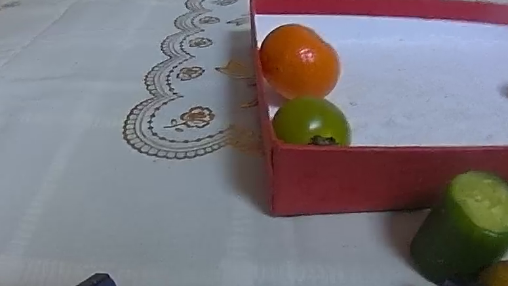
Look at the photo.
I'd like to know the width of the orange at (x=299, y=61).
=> approx. 44 mm
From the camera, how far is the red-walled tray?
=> approx. 312 mm
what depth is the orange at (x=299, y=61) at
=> approx. 242 mm
